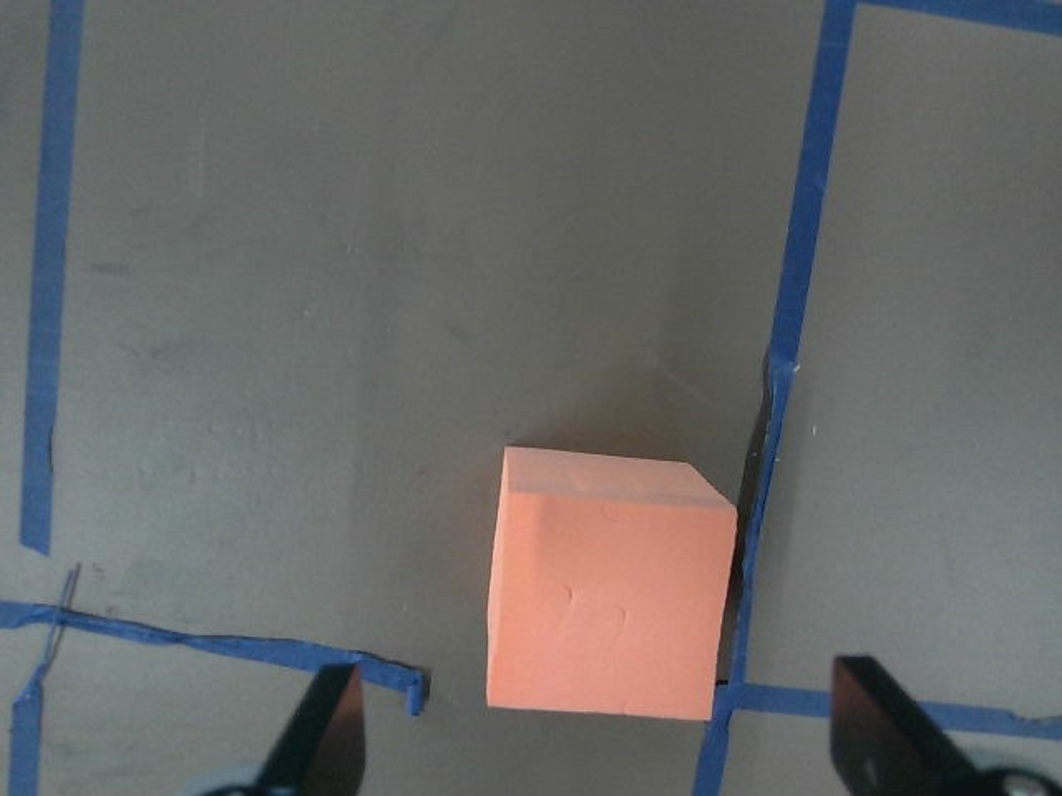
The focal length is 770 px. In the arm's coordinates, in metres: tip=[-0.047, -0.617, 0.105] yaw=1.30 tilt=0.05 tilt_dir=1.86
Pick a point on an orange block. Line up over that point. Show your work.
Orange block: at (614, 548)
Where the gripper would land: (574, 612)
Gap right in the picture: about 0.011 m
Gap up in the picture: about 0.017 m
Picture right, in the arm's axes = (cos(yaw), sin(yaw)) = (cos(1.30), sin(1.30)) = (0.267, 0.964)
Picture up, in the arm's axes = (-sin(yaw), cos(yaw)) = (-0.964, 0.267)
Move = gap right * picture right + gap up * picture up = 0.011 * (0.267, 0.964) + 0.017 * (-0.964, 0.267) = (-0.013, 0.015) m
New position = tip + move = (-0.047, -0.617) + (-0.013, 0.015) = (-0.060, -0.602) m
Length of the move = sqrt((-0.013)^2 + 0.015^2) = 0.01985 m
Lined up before moving (within 0.02 m)? 0.01985 < 0.02, so yes
